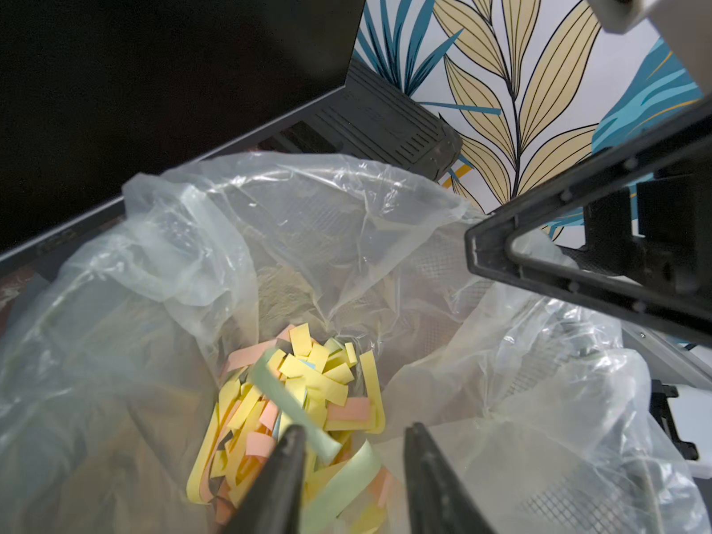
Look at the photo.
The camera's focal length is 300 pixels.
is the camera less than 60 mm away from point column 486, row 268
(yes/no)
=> no
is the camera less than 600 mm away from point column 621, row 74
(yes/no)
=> yes
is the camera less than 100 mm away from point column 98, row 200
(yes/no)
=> no
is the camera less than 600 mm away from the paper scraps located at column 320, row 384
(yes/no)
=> yes
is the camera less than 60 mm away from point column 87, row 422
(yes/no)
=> no
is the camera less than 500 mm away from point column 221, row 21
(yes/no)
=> yes
